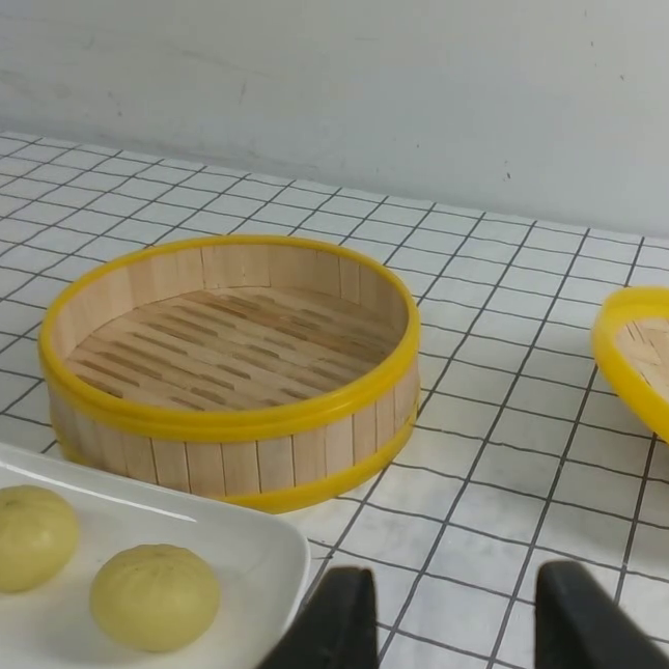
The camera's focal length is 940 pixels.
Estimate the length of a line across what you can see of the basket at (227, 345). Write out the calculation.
Actual size ≈ 20.4 cm
Edge pixels: (44, 373), (417, 373)
Apparent size = 417 − 44 = 373 px
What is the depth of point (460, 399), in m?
0.609
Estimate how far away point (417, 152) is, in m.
0.863
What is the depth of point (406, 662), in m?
0.427
